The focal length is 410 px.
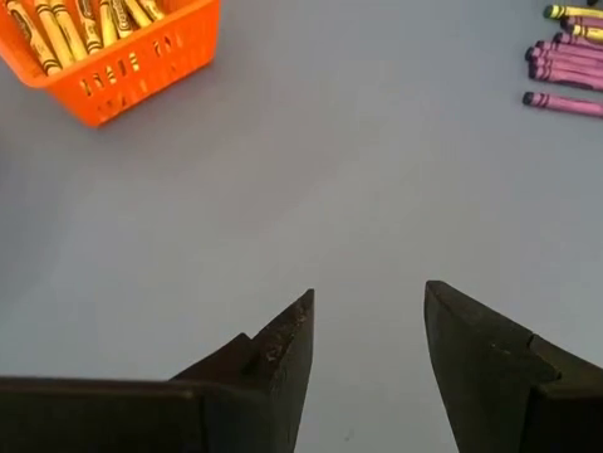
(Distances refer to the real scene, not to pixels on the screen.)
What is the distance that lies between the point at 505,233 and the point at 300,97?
0.155 meters

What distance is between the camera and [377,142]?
0.258 m

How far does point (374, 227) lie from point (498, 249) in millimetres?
75

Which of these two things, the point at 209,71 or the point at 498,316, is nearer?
the point at 498,316

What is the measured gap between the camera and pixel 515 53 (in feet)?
0.966

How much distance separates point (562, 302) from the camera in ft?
0.738

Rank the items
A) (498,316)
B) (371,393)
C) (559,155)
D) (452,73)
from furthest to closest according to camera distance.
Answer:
(452,73)
(559,155)
(371,393)
(498,316)

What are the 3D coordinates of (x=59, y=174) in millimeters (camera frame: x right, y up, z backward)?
(-136, 29, -236)

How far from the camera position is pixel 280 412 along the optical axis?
0.066m

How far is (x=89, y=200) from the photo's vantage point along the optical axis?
231mm

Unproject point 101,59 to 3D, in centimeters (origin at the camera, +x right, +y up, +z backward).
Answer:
(-9.7, 8.1, -20.2)

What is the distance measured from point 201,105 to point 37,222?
11.4cm

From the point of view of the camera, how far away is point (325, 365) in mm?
206

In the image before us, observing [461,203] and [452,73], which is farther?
[452,73]

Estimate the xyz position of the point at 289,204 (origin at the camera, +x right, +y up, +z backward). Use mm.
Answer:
(-7, 13, -238)

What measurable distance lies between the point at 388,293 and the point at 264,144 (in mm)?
117

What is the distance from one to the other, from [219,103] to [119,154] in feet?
0.220

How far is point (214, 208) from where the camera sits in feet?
0.768

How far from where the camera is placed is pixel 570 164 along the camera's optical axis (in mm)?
261

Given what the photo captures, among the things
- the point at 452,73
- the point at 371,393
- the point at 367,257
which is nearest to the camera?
the point at 371,393

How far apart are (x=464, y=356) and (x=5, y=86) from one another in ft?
0.978

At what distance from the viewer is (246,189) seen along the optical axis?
24.0 cm

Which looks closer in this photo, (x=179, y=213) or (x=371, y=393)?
(x=371, y=393)
